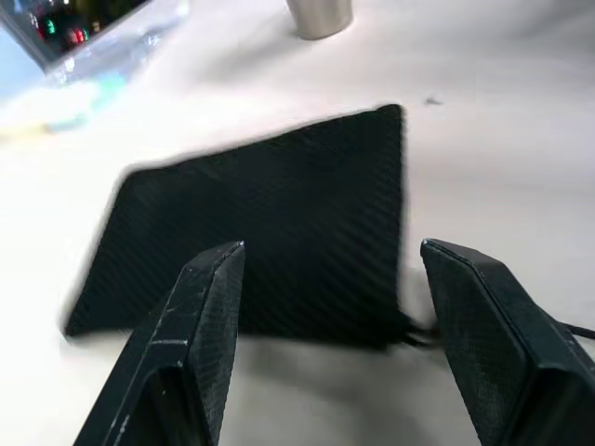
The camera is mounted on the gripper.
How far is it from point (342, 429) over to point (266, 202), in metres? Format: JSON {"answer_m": 0.085}
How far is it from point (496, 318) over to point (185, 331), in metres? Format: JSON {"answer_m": 0.054}
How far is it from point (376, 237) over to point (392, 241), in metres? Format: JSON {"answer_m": 0.005}
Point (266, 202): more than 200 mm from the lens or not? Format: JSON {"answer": false}
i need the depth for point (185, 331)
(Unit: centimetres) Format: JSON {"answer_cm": 6.3}
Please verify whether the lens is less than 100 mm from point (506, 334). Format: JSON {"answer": true}
